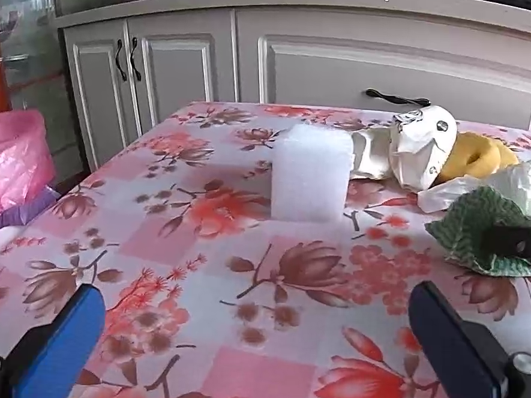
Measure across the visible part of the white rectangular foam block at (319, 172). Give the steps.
True size ≈ 6.0 cm
Opposite edges: (271, 172), (349, 173)
Size in pixels = √((349 - 271)² + (173 - 172)²) = 78 px
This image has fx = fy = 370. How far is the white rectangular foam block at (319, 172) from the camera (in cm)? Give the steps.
Depth = focal length · true size / size in pixels = 370 · 6.0 / 78 = 28.5 cm
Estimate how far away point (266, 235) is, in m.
0.29
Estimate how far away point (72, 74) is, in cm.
119.2
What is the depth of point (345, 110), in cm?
56.1
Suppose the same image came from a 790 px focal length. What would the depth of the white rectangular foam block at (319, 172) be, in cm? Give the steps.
Depth = focal length · true size / size in pixels = 790 · 6.0 / 78 = 60.8 cm
